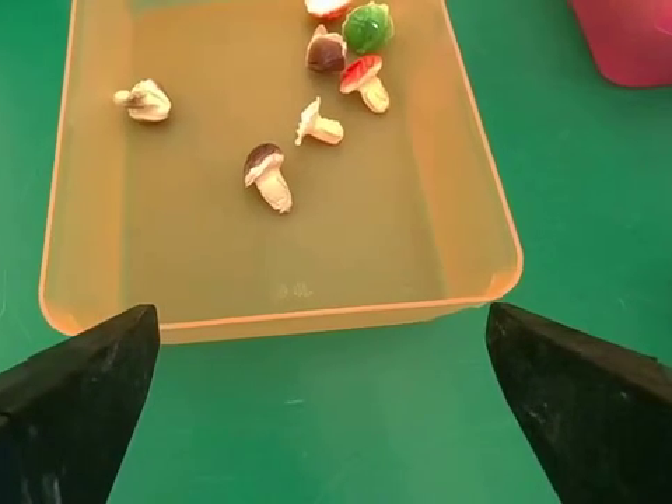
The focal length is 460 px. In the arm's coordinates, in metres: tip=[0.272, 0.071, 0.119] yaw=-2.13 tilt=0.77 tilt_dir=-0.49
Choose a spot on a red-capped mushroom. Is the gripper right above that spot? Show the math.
Red-capped mushroom: pixel (360, 79)
Where the gripper would land: (313, 387)
Gap right in the image ~ 0.031 m
Gap up in the image ~ 0.174 m
Image right, in the arm's axes = (cos(yaw), sin(yaw)) = (cos(-2.13), sin(-2.13)) = (-0.531, -0.848)
Image up, in the arm's axes = (-sin(yaw), cos(yaw)) = (0.848, -0.531)
Move = gap right * image right + gap up * image up = 0.031 * (-0.531, -0.848) + 0.174 * (0.848, -0.531) = (0.131, -0.119) m
New position = tip + move = (0.272, 0.071) + (0.131, -0.119) = (0.403, -0.048) m
Distance to move = sqrt(0.131**2 + (-0.119)**2) = 0.177 m
Lined up (within 0.02 m)? 0.177 >= 0.02, so no
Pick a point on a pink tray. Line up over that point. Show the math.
Pink tray: pixel (657, 39)
Where the gripper would land: (313, 387)
Gap right in the image ~ 0.190 m
Gap up in the image ~ 0.178 m
Image right, in the arm's axes = (cos(yaw), sin(yaw)) = (cos(-2.13), sin(-2.13)) = (-0.531, -0.848)
Image up, in the arm's axes = (-sin(yaw), cos(yaw)) = (0.848, -0.531)
Move = gap right * image right + gap up * image up = 0.190 * (-0.531, -0.848) + 0.178 * (0.848, -0.531) = (0.050, -0.256) m
New position = tip + move = (0.272, 0.071) + (0.050, -0.256) = (0.322, -0.185) m
Distance to move = sqrt(0.050**2 + (-0.256)**2) = 0.261 m
Lined up before the move (within 0.02 m)? 0.261 >= 0.02, so no
